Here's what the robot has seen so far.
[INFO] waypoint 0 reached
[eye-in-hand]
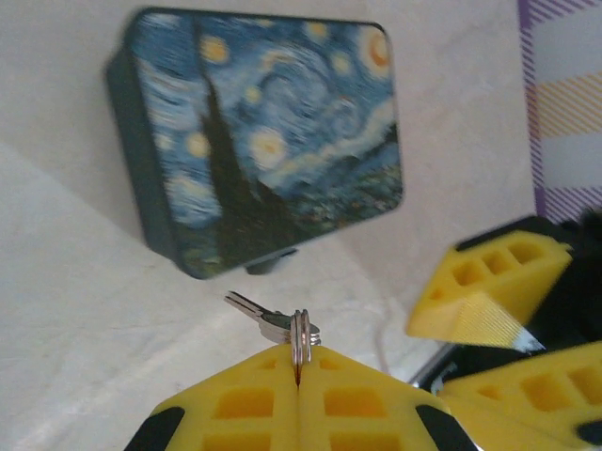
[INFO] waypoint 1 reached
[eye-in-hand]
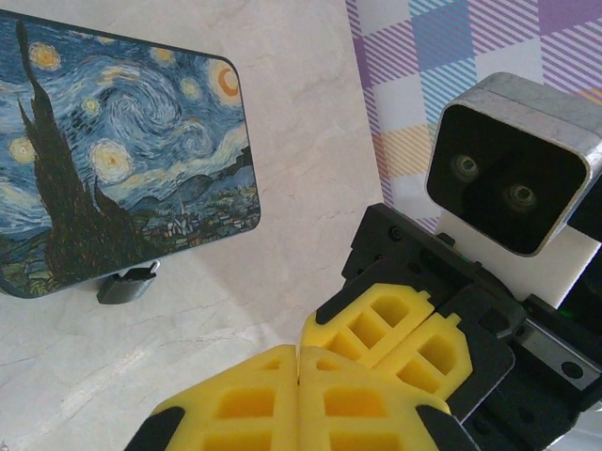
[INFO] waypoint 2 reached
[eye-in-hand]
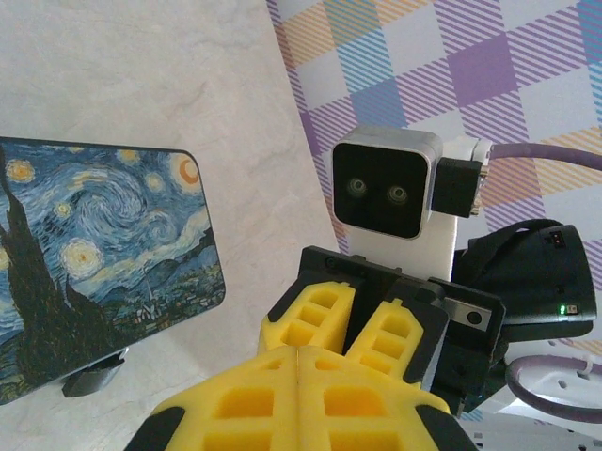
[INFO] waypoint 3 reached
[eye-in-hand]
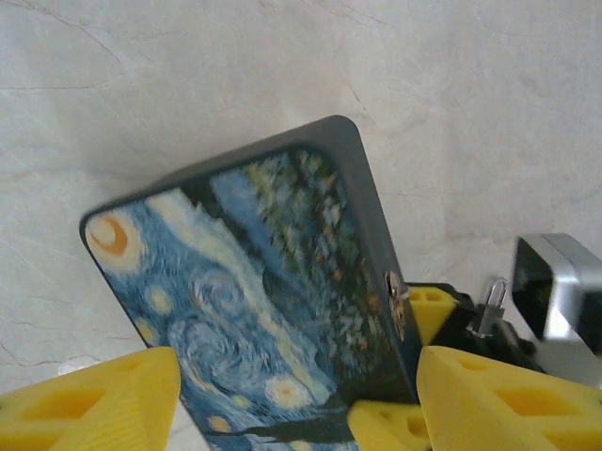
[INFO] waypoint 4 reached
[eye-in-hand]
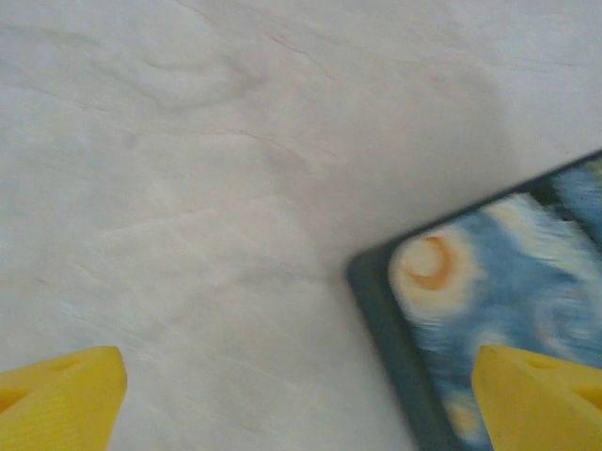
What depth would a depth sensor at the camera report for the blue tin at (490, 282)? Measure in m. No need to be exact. 0.13 m
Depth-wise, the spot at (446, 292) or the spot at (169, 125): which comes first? the spot at (446, 292)
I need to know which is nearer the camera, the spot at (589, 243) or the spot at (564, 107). the spot at (589, 243)
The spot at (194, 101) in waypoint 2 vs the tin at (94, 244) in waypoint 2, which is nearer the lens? the tin at (94, 244) in waypoint 2
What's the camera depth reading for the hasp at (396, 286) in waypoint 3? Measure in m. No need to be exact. 0.18 m
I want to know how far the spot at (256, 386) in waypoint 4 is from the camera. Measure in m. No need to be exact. 0.19 m
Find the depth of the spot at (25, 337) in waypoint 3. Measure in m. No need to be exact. 0.22 m
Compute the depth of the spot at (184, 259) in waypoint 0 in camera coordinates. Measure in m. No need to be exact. 0.18 m
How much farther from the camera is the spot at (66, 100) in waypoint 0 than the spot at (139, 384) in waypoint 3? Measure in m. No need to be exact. 0.14 m
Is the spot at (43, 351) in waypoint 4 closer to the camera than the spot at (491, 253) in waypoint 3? yes
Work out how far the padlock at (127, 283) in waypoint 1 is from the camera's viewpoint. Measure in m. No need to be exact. 0.25 m
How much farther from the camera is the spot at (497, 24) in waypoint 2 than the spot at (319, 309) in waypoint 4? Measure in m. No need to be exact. 0.37 m
